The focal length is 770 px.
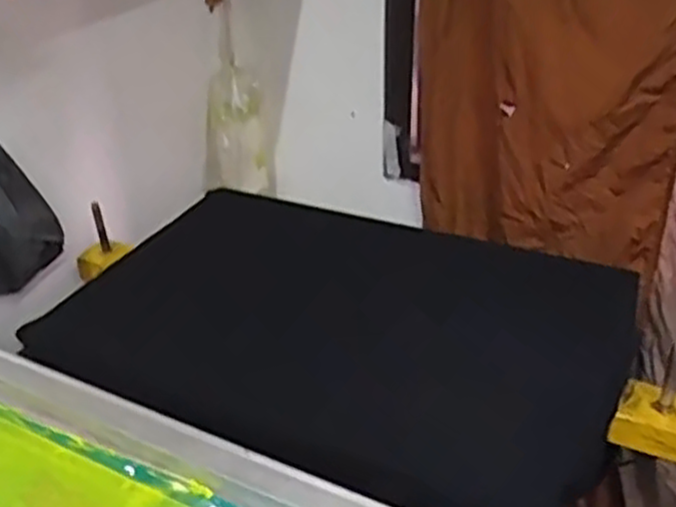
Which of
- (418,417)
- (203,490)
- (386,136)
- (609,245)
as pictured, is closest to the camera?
(203,490)

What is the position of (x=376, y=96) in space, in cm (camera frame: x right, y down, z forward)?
(6.2, -25.8, 127.8)

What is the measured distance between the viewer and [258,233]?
1.082 metres

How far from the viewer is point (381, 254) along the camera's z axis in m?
1.017

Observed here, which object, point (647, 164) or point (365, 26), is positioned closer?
point (647, 164)

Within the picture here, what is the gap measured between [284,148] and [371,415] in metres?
0.570

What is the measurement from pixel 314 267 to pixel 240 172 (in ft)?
1.386

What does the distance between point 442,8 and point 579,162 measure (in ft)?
0.953

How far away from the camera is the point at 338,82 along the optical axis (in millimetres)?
1304

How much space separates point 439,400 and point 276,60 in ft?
2.167

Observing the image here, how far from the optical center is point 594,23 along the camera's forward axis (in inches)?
38.81

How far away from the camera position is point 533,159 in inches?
44.61

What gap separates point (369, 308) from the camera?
1.027 m

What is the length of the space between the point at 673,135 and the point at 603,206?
0.499ft

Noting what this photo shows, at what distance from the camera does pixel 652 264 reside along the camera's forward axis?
43.16 inches

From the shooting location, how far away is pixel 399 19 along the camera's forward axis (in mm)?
1180

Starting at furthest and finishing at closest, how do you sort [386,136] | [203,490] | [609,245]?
[386,136], [609,245], [203,490]

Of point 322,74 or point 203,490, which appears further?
point 322,74

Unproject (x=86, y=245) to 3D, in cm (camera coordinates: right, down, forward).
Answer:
(-35.5, -1.1, 107.8)

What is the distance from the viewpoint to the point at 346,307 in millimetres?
1037

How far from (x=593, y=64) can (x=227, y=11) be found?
0.604m

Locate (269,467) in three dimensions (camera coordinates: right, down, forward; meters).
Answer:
(-0.059, 0.185, 0.669)
